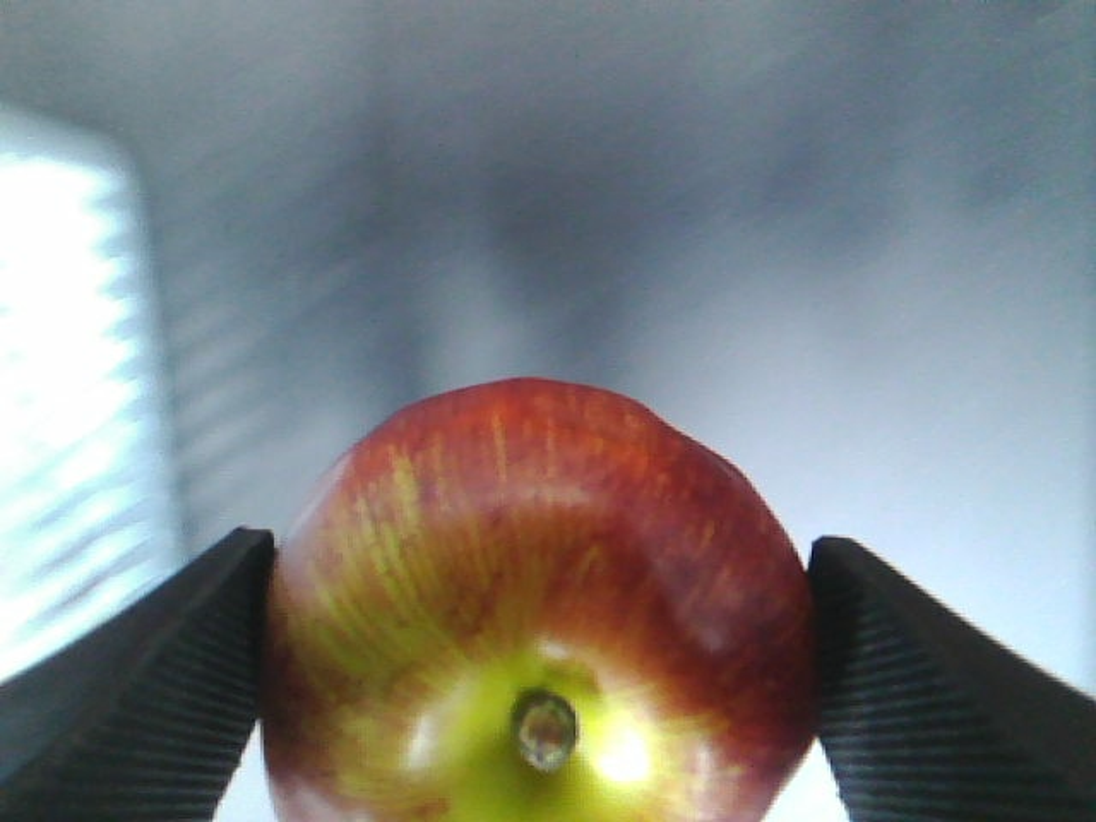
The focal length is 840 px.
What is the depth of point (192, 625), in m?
0.095
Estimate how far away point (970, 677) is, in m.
0.084
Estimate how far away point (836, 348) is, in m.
0.281
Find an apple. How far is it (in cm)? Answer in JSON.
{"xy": [538, 607], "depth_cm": 8.7}
